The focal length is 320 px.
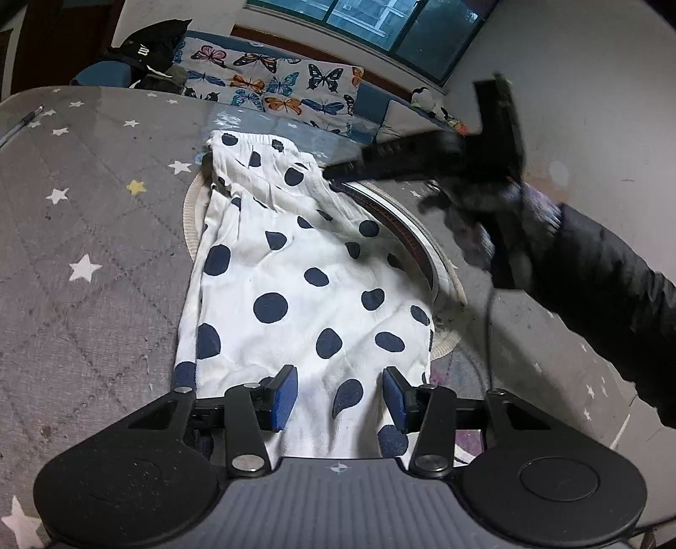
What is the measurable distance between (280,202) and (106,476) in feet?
0.87

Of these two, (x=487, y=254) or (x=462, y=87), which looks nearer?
(x=487, y=254)

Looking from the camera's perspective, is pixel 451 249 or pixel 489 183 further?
pixel 451 249

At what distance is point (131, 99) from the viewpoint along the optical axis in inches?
13.43

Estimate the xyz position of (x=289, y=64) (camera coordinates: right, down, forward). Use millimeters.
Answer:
(-310, -1339, 1458)

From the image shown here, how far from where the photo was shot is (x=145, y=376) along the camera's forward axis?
0.441 ft

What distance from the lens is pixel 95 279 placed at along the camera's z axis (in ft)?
0.50

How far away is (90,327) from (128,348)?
0.03m

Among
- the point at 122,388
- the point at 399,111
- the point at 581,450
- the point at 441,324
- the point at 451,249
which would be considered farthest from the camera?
the point at 399,111

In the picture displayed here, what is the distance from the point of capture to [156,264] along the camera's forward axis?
0.601ft

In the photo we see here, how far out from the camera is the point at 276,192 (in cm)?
27.8

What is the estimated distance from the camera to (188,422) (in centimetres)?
7.3

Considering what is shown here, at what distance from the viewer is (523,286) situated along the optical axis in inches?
9.32

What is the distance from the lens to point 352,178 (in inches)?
10.66

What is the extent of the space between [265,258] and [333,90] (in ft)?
6.12

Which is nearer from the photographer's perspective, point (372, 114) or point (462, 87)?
point (372, 114)

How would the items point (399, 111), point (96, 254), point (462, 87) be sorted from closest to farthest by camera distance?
point (96, 254) < point (399, 111) < point (462, 87)

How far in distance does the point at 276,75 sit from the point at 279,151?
160.6 centimetres

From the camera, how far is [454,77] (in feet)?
8.02

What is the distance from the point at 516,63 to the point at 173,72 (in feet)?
8.40

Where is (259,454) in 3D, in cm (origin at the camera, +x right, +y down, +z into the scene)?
(-1.9, 3.6, 6.3)

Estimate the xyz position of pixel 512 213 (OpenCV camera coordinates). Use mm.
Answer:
(137, -65, 221)

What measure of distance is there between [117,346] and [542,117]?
2604mm
